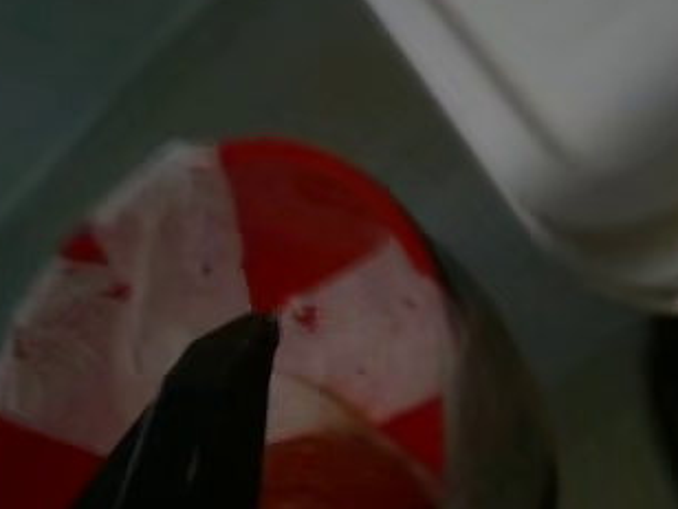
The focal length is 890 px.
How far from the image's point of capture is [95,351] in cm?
21.7

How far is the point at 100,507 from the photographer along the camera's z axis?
80 mm

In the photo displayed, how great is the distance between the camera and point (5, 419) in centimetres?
20.9

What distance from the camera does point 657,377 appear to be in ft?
0.306

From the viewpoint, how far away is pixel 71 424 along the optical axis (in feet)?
0.708

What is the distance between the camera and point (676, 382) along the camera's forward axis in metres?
0.092
